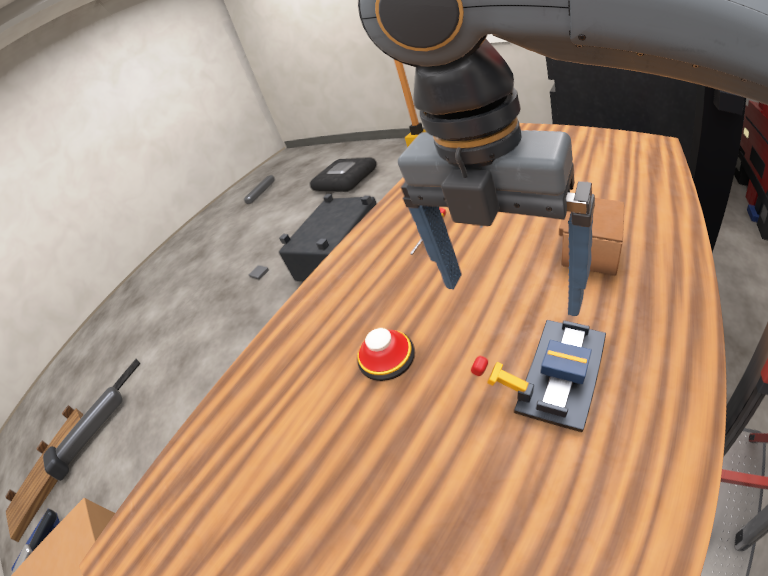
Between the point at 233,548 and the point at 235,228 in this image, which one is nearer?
the point at 233,548

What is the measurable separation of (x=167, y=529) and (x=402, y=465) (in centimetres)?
49.4

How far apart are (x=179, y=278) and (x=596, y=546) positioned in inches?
141.84

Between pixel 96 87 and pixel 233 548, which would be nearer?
pixel 233 548

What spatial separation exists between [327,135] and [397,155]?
148.7 cm

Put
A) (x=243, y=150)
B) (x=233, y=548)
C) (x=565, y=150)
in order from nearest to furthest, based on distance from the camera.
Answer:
1. (x=565, y=150)
2. (x=233, y=548)
3. (x=243, y=150)

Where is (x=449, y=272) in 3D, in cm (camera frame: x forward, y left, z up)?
(38.1, -7.0, 1.7)

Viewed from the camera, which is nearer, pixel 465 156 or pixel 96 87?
pixel 465 156

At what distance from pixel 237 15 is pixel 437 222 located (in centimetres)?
538.5

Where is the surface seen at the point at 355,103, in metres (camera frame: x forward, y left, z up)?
(4.008, 0.348, 2.250)

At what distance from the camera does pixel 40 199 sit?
2560mm

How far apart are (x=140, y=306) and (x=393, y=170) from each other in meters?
2.839

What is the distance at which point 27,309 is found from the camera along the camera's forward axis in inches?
102.51

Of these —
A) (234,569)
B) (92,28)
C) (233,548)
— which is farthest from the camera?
(92,28)

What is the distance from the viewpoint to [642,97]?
152.6cm

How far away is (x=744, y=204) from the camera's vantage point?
5.644 feet

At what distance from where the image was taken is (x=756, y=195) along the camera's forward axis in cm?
156.1

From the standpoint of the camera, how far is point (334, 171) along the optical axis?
3.396 m

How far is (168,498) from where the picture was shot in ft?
1.842

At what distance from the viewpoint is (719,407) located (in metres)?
0.395

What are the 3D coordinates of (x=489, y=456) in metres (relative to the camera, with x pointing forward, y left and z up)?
(0.498, -0.162, -0.259)

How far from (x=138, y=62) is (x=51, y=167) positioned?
1631mm

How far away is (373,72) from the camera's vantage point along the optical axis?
356.9 centimetres
